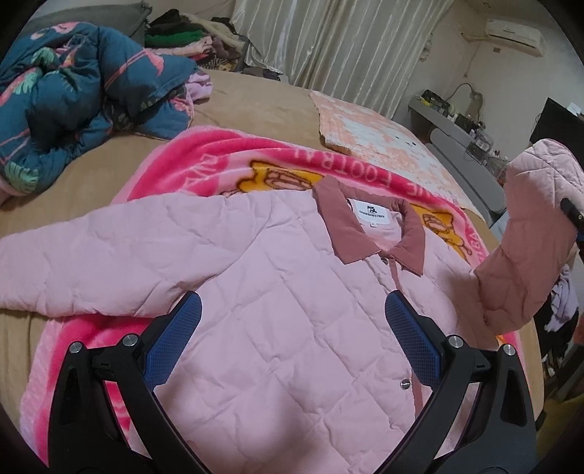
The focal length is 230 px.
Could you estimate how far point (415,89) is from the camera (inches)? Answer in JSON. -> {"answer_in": 79.9}
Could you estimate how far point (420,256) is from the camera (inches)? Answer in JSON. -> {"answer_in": 14.0}
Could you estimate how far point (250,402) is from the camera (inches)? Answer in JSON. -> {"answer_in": 6.2}
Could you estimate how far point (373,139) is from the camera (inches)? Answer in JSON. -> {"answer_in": 33.3}
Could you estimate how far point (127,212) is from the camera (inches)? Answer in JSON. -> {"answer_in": 9.6}
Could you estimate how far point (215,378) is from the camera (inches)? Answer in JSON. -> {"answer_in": 6.4}
